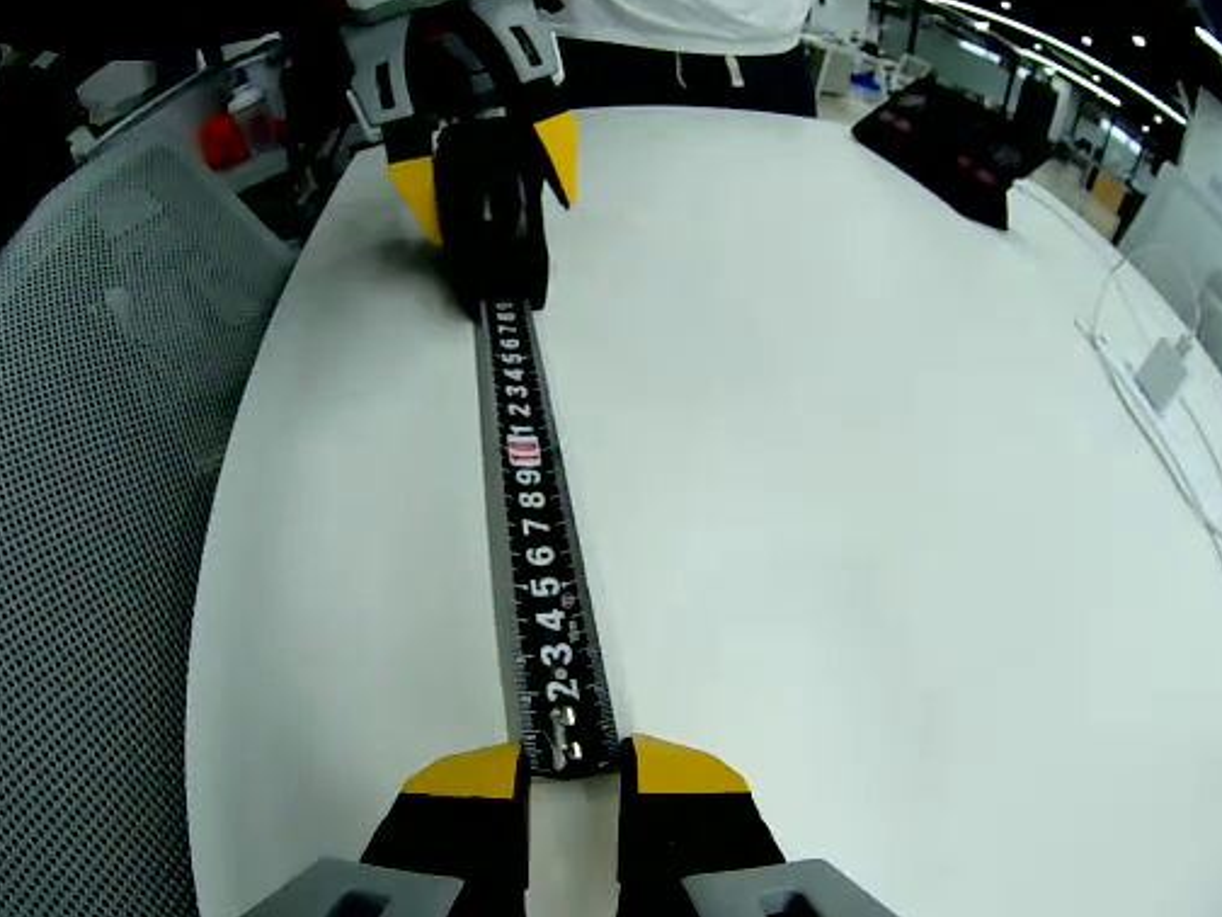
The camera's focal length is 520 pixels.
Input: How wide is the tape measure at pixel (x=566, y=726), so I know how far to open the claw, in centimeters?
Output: about 2.5 cm
